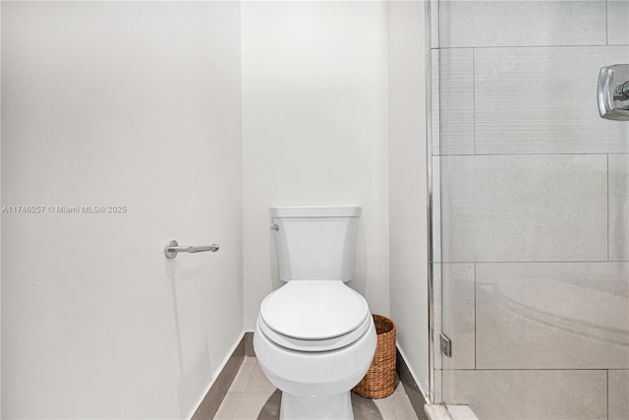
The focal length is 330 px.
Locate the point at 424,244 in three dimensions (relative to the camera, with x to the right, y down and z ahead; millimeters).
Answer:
(374, 118, 1116)

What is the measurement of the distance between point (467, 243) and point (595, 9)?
2.12 feet

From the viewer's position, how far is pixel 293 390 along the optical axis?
0.89 meters

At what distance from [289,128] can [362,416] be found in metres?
1.27

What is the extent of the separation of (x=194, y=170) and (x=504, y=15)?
102 cm

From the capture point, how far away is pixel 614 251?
0.75 m

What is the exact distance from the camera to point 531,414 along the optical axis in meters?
0.87

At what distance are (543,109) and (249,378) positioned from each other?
1443 millimetres

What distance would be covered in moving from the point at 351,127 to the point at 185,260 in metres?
1.03

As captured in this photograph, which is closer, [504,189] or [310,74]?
[504,189]

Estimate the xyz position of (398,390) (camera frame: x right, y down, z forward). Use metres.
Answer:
(0.34, 0.74, 1.34)

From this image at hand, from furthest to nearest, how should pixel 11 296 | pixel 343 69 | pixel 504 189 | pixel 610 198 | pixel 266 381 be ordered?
1. pixel 343 69
2. pixel 266 381
3. pixel 504 189
4. pixel 610 198
5. pixel 11 296

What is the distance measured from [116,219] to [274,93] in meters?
1.15

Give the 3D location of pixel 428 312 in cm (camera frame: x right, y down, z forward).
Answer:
(37, 33, 107)

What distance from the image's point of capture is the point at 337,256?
58.1 inches

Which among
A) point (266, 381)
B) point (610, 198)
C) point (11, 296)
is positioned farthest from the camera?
point (266, 381)

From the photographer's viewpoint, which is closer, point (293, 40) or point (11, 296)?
point (11, 296)

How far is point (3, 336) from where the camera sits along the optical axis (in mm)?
486

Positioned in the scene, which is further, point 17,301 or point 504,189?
point 504,189

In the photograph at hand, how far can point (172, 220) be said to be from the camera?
3.01 feet

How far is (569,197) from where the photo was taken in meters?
0.81

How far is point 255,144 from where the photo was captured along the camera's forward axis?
1.64 m

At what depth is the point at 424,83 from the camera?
3.66ft
